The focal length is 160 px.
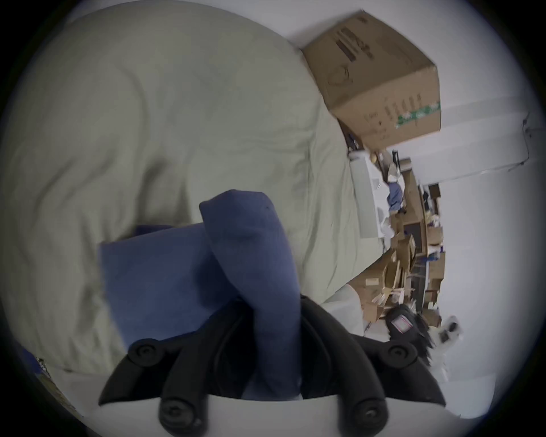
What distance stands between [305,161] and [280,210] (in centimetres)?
14.1

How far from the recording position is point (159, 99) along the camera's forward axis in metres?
0.156

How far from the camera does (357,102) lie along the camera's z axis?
454mm

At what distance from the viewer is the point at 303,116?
1.234 ft

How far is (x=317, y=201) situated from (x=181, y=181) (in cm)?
26.4

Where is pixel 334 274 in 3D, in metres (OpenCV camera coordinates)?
(0.142, 0.128, 0.345)

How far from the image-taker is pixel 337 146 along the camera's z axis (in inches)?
18.63

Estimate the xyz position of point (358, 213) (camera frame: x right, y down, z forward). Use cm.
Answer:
(27.8, -1.8, 48.0)

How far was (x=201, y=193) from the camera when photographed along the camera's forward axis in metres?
0.190

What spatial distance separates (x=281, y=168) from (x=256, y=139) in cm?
6.9

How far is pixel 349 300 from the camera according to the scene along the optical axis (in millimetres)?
333

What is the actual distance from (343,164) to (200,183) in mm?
447

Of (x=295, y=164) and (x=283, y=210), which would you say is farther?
(x=295, y=164)

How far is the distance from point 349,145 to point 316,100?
0.734 ft

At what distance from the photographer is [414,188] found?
1.127 metres

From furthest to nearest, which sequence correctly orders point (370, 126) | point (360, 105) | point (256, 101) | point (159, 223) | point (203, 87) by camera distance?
1. point (370, 126)
2. point (360, 105)
3. point (256, 101)
4. point (203, 87)
5. point (159, 223)

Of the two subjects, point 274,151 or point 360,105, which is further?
point 360,105

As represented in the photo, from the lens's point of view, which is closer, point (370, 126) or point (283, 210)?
point (283, 210)

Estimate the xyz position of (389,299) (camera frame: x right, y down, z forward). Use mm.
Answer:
(1241, 859, 1298)

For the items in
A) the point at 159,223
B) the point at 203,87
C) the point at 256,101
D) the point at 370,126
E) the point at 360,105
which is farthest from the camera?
the point at 370,126

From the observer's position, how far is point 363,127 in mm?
604

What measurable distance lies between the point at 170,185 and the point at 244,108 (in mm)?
201

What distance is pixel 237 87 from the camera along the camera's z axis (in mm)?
252
